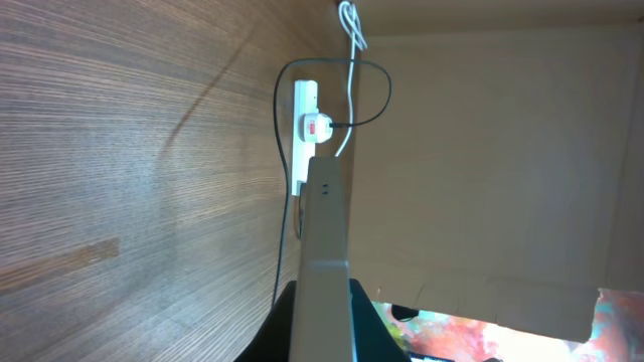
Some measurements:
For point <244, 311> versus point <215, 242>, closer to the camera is point <215, 242>.
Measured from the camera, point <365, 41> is 86.7 cm away.
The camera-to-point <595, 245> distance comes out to 79.4 cm.
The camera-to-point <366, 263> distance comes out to 99.6 cm.
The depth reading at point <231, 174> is 41.5 cm.
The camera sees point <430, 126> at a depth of 87.7 cm.
